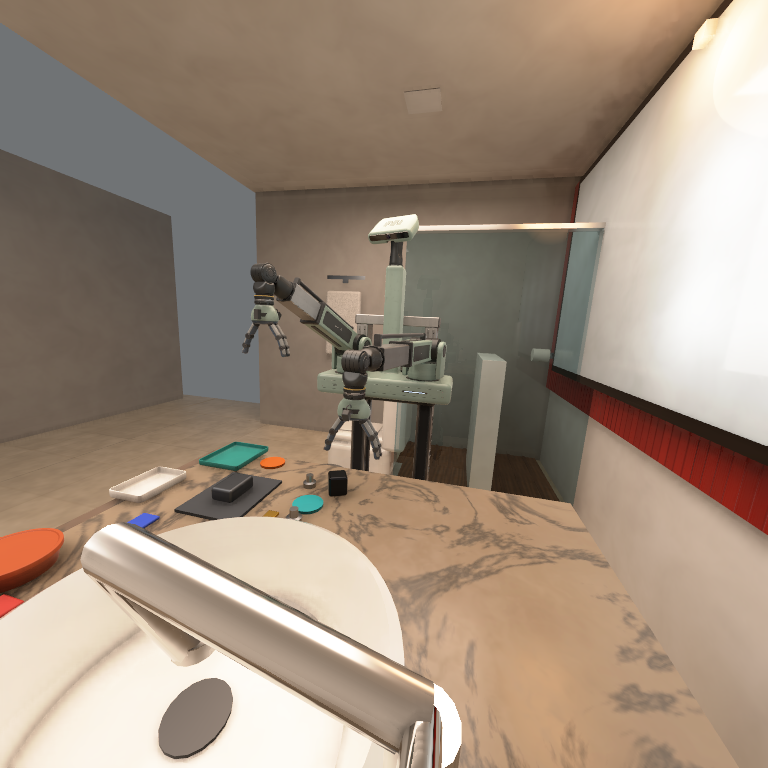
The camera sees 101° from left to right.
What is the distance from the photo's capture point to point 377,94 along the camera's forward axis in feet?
6.342

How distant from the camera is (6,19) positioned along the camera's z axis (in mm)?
1557

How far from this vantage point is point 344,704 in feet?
0.466

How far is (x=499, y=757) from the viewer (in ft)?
1.118

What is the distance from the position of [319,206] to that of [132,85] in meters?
1.662

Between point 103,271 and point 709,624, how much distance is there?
565.5 centimetres

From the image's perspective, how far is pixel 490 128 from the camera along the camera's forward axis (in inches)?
86.67

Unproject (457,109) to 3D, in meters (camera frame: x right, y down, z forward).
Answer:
(0.475, -1.774, 2.028)

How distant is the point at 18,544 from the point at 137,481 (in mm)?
286

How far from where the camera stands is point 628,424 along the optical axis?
162.5cm

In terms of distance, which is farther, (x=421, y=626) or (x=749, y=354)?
(x=749, y=354)

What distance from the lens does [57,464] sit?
2.675 meters

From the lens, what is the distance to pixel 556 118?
81.28 inches

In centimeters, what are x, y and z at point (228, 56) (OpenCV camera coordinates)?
(-84.7, -178.4, 170.9)

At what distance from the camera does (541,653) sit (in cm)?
45.4

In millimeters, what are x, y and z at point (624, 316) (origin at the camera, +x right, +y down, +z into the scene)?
(1202, -337, 1568)

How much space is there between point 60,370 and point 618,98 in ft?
17.721

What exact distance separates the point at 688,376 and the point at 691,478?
15.62 inches

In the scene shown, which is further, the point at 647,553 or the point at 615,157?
the point at 615,157

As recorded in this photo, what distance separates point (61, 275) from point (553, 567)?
492.5cm

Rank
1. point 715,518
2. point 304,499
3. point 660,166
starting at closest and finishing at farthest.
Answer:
1. point 304,499
2. point 715,518
3. point 660,166

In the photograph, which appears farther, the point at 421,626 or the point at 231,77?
the point at 231,77

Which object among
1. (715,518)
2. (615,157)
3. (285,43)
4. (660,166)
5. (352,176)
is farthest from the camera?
(352,176)
